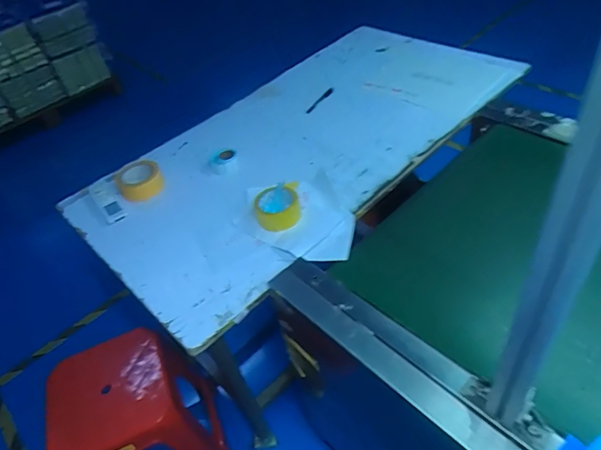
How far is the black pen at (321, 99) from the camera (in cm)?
135.6
